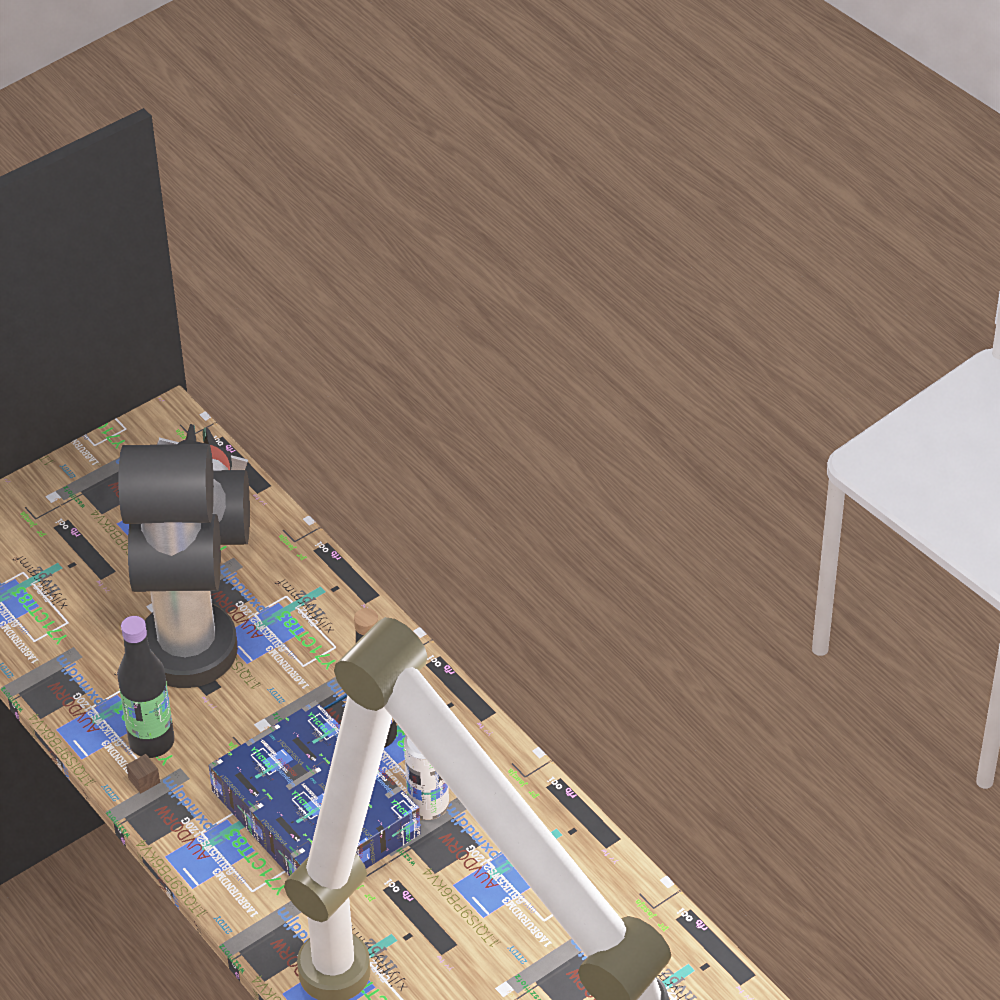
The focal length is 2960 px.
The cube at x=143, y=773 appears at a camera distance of 3.79 m.
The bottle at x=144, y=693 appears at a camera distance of 3.75 m.
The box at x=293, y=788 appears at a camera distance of 3.74 m.
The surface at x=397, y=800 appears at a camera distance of 3.72 m.
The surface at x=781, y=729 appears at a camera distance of 4.96 m.
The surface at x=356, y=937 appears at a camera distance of 3.61 m.
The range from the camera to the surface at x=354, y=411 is 5.48 m.
